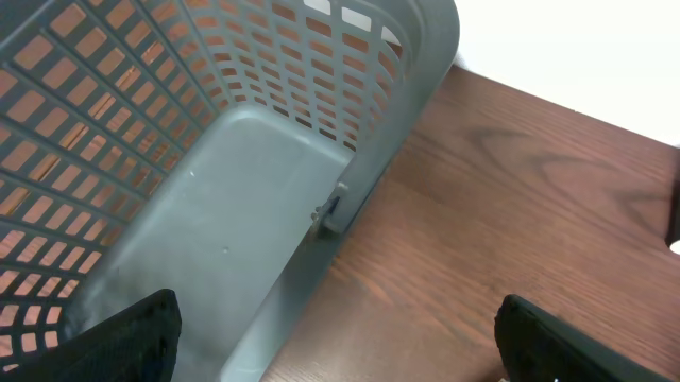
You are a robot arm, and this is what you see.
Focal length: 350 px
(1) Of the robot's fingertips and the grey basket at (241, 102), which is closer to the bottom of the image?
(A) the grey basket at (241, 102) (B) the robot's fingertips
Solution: B
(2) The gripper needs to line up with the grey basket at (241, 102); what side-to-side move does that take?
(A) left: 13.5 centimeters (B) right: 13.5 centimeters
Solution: A
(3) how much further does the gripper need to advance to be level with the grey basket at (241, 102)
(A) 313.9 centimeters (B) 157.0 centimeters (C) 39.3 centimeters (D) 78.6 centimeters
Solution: C
